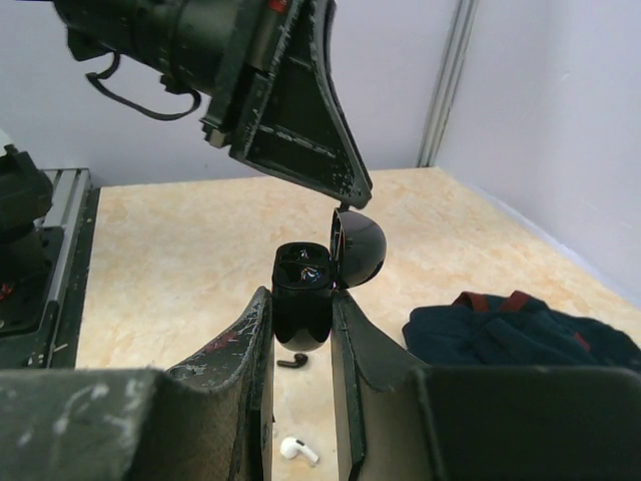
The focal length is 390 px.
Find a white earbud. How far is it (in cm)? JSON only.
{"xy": [292, 446], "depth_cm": 32.3}
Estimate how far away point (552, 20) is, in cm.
63.7
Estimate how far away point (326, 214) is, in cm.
67.1
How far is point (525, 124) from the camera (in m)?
0.711
